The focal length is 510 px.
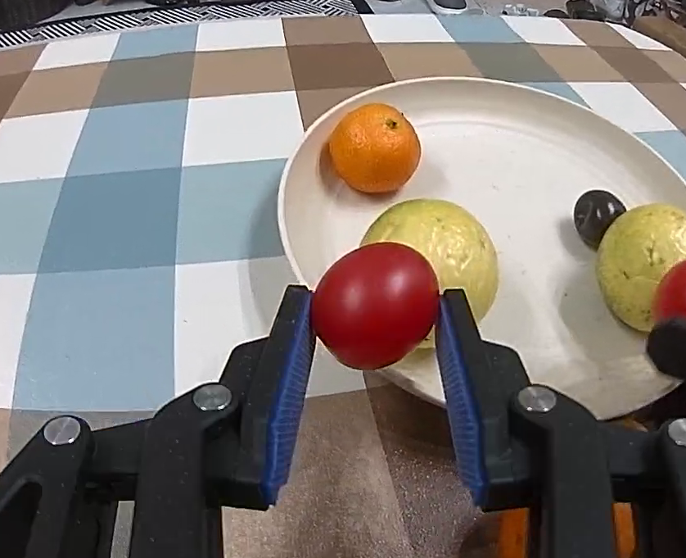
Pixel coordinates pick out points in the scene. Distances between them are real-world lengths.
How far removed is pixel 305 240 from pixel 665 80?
36.0cm

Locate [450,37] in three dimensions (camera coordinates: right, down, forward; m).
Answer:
(0.084, -0.187, 0.355)

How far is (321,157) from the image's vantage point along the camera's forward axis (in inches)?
8.64

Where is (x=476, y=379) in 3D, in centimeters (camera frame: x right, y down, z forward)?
(2.4, 1.9, 9.0)

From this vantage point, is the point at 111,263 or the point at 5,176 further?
the point at 5,176

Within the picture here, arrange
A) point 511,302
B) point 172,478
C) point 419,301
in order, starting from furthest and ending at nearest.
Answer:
point 511,302 → point 419,301 → point 172,478

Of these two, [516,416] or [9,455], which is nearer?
[516,416]

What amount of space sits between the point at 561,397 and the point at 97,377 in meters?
0.152

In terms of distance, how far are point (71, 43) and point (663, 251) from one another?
16.04 inches

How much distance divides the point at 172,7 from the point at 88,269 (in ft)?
5.494

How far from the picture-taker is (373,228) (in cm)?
15.9

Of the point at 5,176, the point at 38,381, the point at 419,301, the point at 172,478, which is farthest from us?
the point at 5,176

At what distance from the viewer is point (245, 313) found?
0.189m

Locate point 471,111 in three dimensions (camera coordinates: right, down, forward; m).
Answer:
(0.072, -0.092, 0.262)

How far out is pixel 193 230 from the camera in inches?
8.40

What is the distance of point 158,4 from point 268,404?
1.865 metres

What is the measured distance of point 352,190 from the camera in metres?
0.224

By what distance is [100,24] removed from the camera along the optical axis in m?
1.425

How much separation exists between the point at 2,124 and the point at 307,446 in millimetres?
266

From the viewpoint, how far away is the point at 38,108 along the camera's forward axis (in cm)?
26.6

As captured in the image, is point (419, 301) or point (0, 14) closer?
point (419, 301)

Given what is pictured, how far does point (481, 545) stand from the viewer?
137 mm

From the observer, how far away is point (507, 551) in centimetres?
12.0
